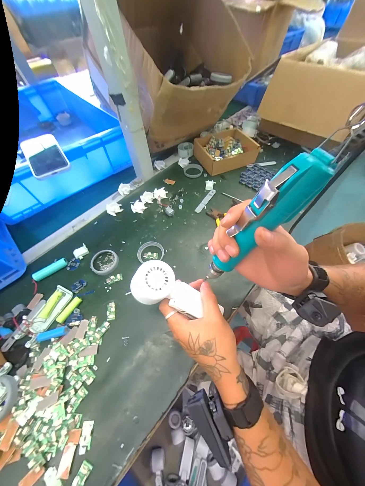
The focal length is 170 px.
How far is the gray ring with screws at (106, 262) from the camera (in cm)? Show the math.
Edges: (90, 262), (118, 262)
Real size ≈ 6.3 cm
Size in pixels = 118 - 90 = 28 px
Distance from the camera = focal length · real size / size in pixels = 170 · 6.3 / 28 = 38.2 cm
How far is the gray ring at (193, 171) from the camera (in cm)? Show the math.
Edges: (183, 170), (203, 170)
Real size ≈ 6.3 cm
Size in pixels = 203 - 183 = 20 px
Distance from the camera = focal length · real size / size in pixels = 170 · 6.3 / 20 = 53.5 cm
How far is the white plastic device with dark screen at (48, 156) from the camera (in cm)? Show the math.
Edges: (37, 136), (52, 174)
Real size ≈ 9.3 cm
Size in pixels = √((52 - 37)² + (174 - 136)²) = 41 px
Distance from the camera = focal length · real size / size in pixels = 170 · 9.3 / 41 = 38.6 cm
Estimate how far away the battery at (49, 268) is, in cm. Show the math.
Edges: (32, 279), (67, 260)
Real size ≈ 8.6 cm
Size in pixels = √((67 - 32)² + (279 - 260)²) = 40 px
Distance from the camera = focal length · real size / size in pixels = 170 · 8.6 / 40 = 36.5 cm
